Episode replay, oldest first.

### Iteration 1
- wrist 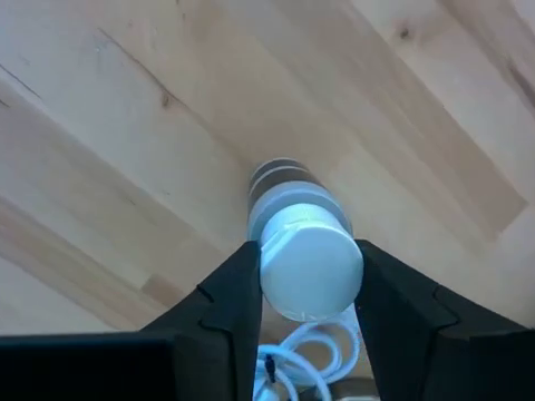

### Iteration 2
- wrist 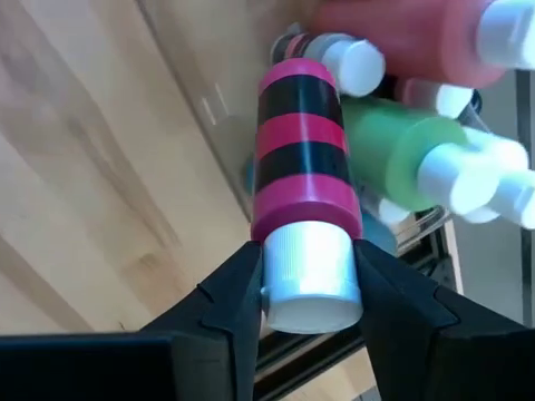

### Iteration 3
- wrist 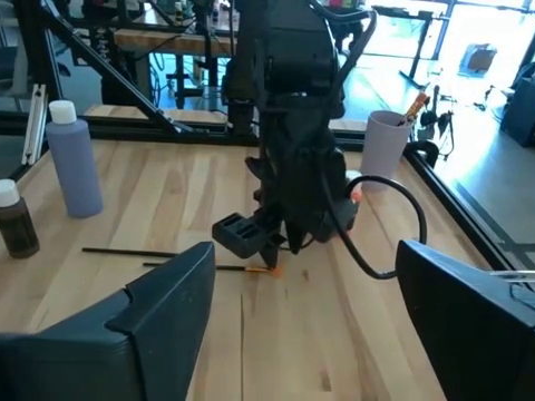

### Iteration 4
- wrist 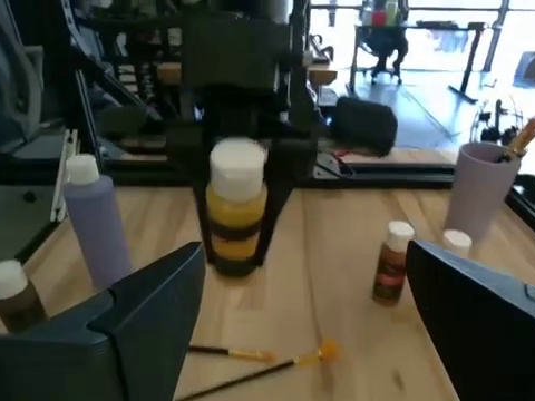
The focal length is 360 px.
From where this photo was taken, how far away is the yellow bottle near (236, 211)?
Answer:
The depth is 0.184 m.
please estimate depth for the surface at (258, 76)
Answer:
Depth: 0.171 m.
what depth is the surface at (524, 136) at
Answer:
Its depth is about 0.445 m.
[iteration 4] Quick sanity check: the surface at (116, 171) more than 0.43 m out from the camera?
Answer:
Yep.
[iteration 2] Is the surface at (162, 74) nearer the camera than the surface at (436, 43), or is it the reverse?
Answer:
Going with the surface at (436, 43).
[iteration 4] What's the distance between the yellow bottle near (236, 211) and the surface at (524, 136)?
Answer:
approx 0.441 m
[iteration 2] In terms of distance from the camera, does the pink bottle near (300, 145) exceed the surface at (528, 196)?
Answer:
Nope.
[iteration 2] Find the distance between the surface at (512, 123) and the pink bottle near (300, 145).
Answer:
The distance is about 1.768 m.
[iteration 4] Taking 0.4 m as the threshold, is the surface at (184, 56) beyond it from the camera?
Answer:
Nope.
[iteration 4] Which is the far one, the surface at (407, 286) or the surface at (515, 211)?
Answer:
The more distant is the surface at (515, 211).
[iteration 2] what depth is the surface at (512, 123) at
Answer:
Somewhere near 1.505 m.
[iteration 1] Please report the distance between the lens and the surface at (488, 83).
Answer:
The depth is 0.184 m.
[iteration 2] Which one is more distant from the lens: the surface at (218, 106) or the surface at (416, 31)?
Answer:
I think the surface at (218, 106).
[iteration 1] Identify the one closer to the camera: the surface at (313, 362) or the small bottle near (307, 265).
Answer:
I'd say the small bottle near (307, 265).
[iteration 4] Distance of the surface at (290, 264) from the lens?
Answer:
I'd say 0.477 m.
